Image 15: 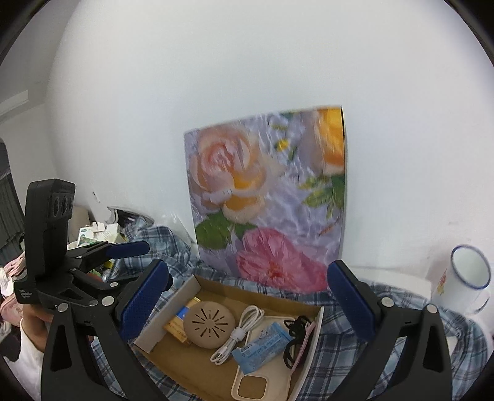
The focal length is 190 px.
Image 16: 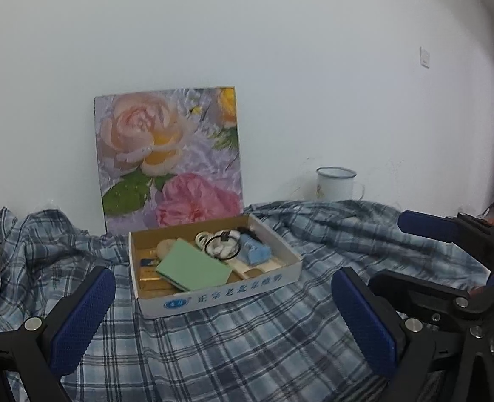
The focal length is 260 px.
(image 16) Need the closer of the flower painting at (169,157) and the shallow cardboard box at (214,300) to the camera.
The shallow cardboard box

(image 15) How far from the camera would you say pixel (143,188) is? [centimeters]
51.1 centimetres

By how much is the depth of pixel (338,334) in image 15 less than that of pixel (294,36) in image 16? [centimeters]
37.1 centimetres

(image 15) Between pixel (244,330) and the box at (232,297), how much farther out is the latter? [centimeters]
7.4 centimetres

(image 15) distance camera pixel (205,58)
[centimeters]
26.8 centimetres

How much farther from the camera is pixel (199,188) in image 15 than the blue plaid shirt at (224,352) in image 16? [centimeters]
10.5 centimetres

